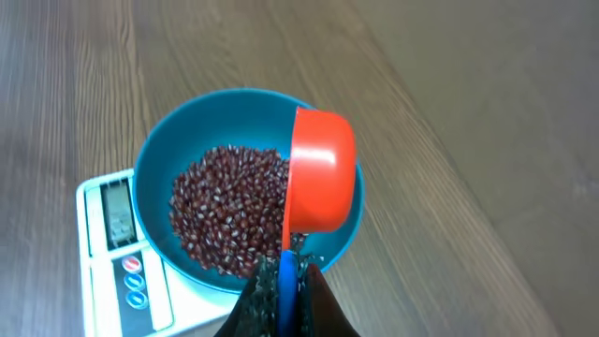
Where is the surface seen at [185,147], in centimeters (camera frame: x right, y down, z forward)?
(-9.6, -1.7, 26.2)

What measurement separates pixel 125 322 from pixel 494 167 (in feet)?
1.349

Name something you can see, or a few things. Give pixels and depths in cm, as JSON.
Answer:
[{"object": "scoop", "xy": [322, 168], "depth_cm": 12.7}, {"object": "beans", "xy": [225, 211], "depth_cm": 25.0}]

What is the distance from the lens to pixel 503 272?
0.347 m

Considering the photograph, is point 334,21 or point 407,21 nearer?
point 407,21

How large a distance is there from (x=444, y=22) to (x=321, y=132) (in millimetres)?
361

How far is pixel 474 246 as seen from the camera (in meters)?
0.356

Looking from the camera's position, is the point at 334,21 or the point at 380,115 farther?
the point at 334,21

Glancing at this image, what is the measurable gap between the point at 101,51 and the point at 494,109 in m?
0.486

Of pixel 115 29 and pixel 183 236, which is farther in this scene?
pixel 115 29

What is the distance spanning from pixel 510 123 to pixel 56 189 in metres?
0.476

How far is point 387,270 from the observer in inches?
12.53

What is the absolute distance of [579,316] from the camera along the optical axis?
0.309 meters

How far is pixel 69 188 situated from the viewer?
28.9cm

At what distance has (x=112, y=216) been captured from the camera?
0.881ft

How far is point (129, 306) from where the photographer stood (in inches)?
9.31

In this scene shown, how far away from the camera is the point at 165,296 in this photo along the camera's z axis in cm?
24.2

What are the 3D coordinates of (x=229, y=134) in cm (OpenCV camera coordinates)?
(-6.4, -3.1, 29.1)
